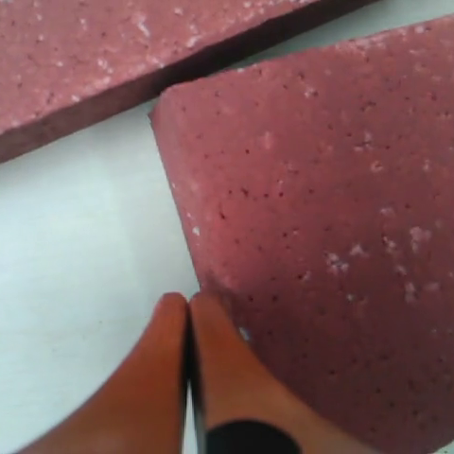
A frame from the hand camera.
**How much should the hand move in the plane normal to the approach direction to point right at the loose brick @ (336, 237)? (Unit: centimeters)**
3.8cm right, then 2.2cm up

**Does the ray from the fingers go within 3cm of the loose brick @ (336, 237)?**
no

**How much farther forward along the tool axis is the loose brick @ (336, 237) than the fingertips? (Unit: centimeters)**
0.8cm

